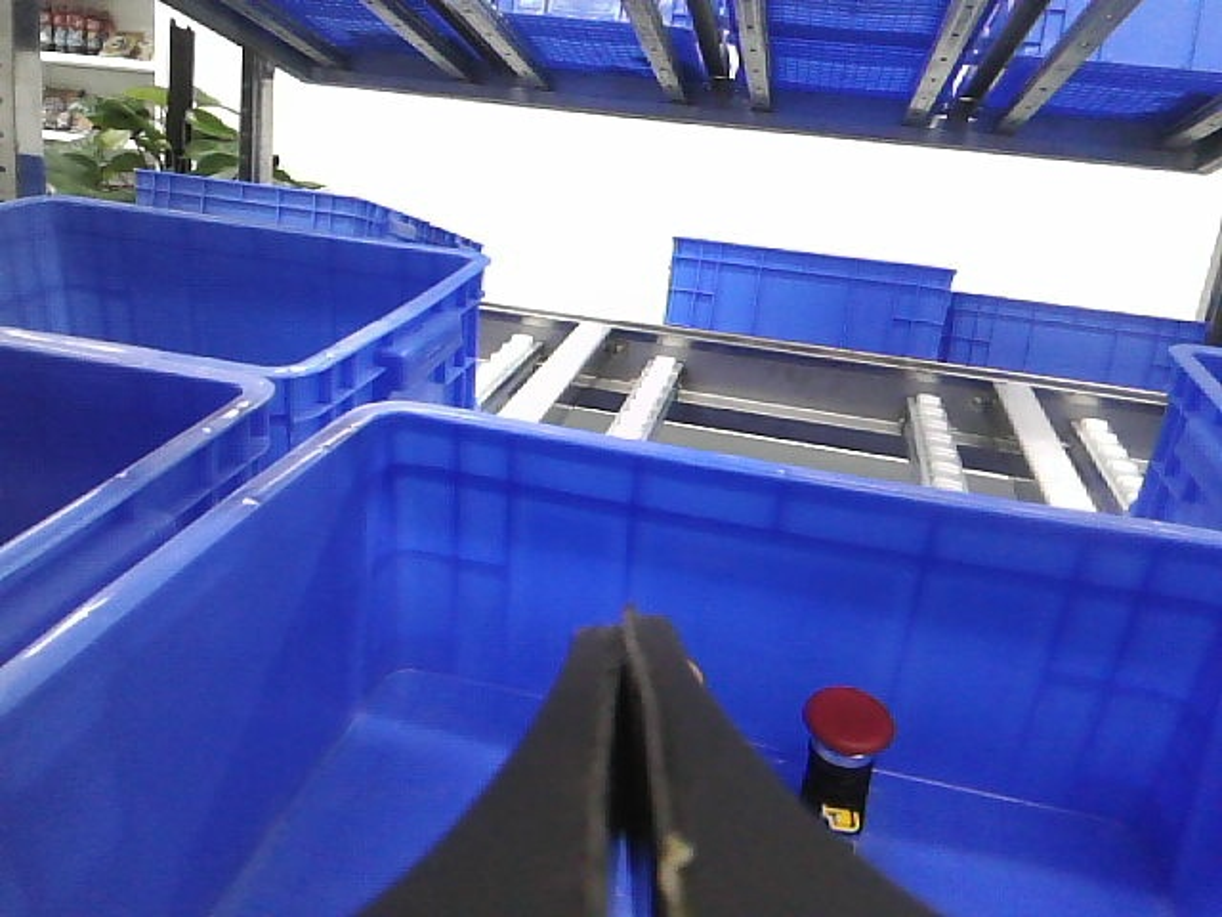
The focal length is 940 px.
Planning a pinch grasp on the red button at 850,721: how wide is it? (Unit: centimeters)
3.7cm.
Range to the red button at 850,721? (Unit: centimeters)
41.2cm.
